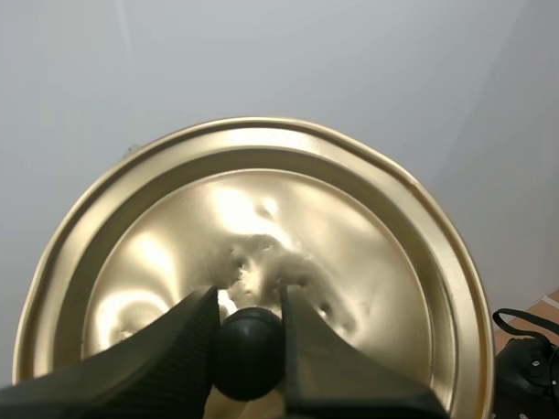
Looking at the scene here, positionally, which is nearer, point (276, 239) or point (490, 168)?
point (276, 239)

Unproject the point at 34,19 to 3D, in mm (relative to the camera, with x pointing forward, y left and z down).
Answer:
(338, 230, -179)

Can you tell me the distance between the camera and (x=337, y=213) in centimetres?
14.2

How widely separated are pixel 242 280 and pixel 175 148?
0.186 ft

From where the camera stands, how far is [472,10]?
1.541ft

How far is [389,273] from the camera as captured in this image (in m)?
0.137

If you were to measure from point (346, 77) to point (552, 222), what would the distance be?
473mm

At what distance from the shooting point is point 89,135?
379 mm

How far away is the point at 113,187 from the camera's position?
0.134 metres

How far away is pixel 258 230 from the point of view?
14.0 cm

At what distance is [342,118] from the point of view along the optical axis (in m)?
0.462

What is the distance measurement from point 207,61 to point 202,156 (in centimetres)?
29.6

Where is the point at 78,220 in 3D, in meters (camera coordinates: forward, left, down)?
(0.132, 0.074, 0.004)

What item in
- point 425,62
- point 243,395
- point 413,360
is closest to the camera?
point 243,395

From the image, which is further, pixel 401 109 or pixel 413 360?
pixel 401 109

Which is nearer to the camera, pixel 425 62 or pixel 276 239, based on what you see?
pixel 276 239

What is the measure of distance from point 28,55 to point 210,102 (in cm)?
17.6

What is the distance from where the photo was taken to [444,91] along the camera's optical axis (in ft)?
1.619

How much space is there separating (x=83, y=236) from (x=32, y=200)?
0.318 meters

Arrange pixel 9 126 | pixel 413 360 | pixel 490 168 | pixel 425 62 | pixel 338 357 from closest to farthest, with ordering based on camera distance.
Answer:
pixel 338 357 < pixel 413 360 < pixel 9 126 < pixel 425 62 < pixel 490 168

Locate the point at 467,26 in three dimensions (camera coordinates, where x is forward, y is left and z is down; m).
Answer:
(0.475, -0.257, -0.250)

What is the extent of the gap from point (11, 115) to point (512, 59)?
63.8 centimetres

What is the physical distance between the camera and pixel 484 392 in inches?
4.67
